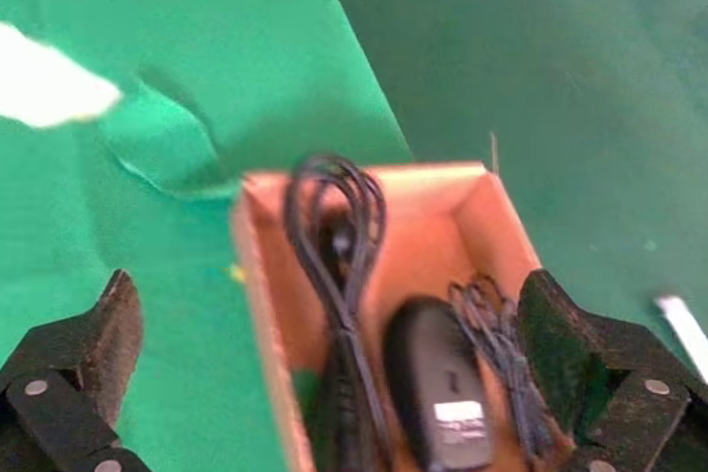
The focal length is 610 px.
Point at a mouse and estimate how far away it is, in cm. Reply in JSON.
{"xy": [428, 350], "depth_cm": 36.8}
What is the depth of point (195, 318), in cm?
35.8
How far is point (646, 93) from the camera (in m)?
1.92
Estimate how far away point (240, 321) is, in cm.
36.7
